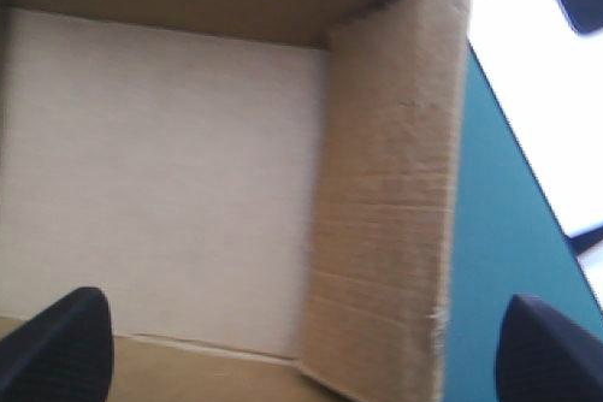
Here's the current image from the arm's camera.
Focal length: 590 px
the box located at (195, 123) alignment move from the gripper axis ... left: 2.5 inches, down: 0.8 inches
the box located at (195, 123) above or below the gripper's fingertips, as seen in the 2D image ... above
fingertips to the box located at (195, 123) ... 9.6 inches
